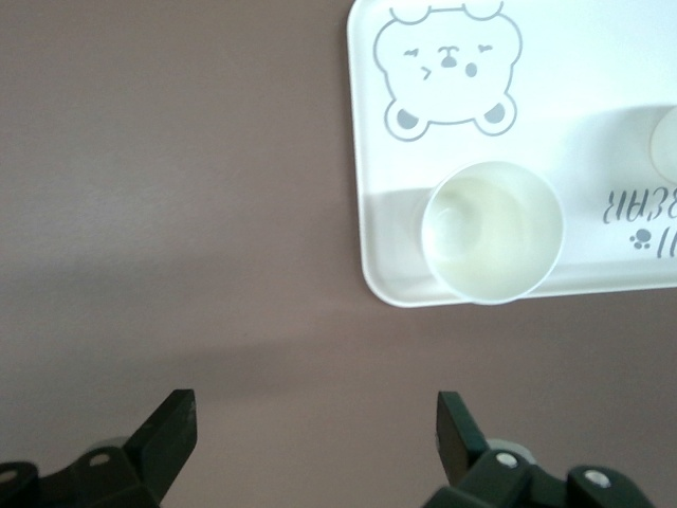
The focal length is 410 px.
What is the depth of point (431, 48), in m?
0.281
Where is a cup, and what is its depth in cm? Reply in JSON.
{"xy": [492, 227], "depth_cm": 29.5}
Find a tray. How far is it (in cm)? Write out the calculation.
Pixel: (563, 89)
Endpoints: (355, 153), (648, 153)
Span in pixels = 648 - 355 = 293 px
Real span ≈ 21.1 cm
Depth = focal length × real span / span in pixels = 410 × 21.1 / 293 = 29.5 cm
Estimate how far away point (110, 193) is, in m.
0.291
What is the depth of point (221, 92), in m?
0.284
